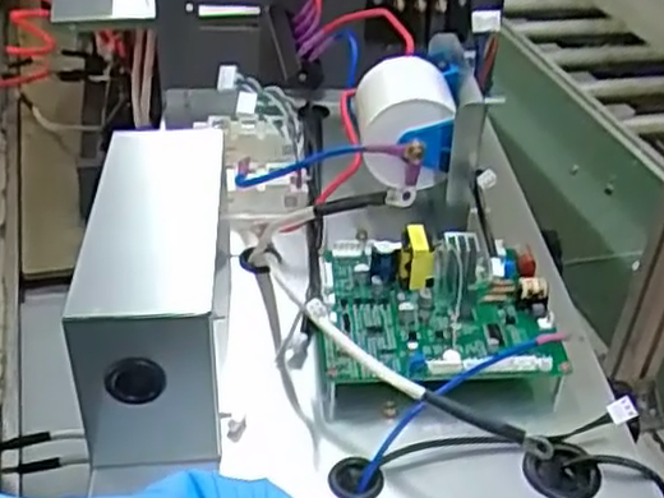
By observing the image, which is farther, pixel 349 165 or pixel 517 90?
pixel 517 90

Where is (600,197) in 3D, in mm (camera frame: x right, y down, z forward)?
(408, -78, 1310)

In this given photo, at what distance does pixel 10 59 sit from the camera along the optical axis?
52.08 inches

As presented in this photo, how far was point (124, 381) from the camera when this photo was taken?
44.5cm

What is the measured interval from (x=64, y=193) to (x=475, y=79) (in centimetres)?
86.7

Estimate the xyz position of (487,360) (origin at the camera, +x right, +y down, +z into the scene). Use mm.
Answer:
(92, 66, 516)

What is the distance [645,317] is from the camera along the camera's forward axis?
86.7 centimetres

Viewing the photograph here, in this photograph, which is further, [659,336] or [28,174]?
[28,174]

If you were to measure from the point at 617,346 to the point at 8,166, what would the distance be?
2.774ft

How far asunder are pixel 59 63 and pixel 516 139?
27.61 inches

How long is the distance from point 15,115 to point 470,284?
988 millimetres

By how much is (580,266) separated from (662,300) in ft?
0.888

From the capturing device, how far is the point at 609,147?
1.374 metres

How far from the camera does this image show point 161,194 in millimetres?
608

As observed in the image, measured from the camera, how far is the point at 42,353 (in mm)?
1043

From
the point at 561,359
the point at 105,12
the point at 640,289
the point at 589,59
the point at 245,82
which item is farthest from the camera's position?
the point at 589,59

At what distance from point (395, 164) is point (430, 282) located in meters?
0.105

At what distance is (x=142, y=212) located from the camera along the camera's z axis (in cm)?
61.6

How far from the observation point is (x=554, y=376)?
1.710 feet

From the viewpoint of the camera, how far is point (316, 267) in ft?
1.918

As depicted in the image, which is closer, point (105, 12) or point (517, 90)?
point (105, 12)

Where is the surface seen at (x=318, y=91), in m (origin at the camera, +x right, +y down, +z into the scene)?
(-0.012, -0.143, 0.793)

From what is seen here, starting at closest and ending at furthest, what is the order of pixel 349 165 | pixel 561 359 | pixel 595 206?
pixel 561 359 → pixel 349 165 → pixel 595 206
